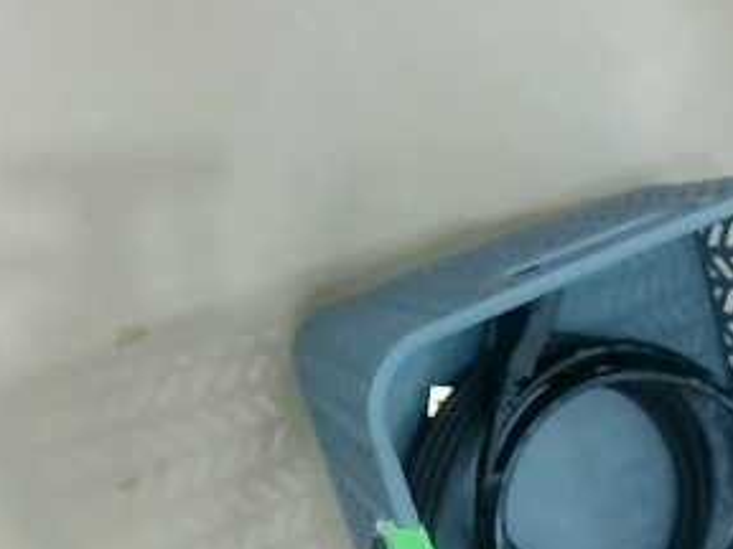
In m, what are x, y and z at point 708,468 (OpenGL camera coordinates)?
(0.170, -0.096, -0.429)

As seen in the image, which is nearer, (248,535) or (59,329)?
(59,329)

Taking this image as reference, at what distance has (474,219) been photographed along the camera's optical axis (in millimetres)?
389

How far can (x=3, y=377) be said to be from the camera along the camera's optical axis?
335 millimetres

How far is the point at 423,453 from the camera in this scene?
1.260ft

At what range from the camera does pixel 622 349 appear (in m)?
0.403

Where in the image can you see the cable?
(614, 479)

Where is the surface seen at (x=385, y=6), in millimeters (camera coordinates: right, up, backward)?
(7, 111, -371)

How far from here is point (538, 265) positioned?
0.952 feet

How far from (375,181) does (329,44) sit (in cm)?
5.9

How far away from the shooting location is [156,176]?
0.348 m

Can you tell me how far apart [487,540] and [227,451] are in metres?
0.115

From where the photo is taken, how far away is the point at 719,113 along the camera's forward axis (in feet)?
1.395

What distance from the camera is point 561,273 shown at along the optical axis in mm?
268

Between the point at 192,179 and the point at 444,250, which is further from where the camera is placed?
the point at 444,250

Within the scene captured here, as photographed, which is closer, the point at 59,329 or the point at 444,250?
the point at 59,329

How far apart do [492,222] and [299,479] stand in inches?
5.35

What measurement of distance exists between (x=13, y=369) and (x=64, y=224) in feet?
0.194
